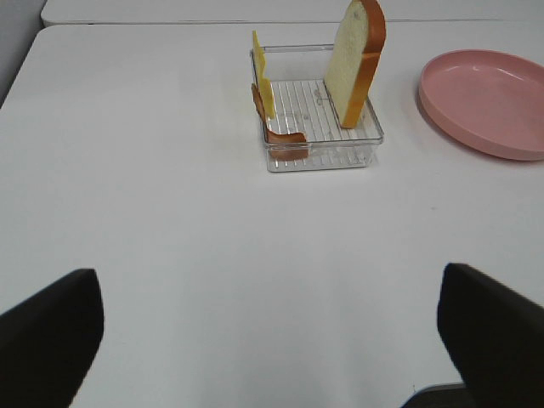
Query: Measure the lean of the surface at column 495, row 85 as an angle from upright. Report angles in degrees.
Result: about 87 degrees
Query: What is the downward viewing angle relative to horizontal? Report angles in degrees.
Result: about 52 degrees
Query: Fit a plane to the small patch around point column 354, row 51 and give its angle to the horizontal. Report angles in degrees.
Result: about 84 degrees
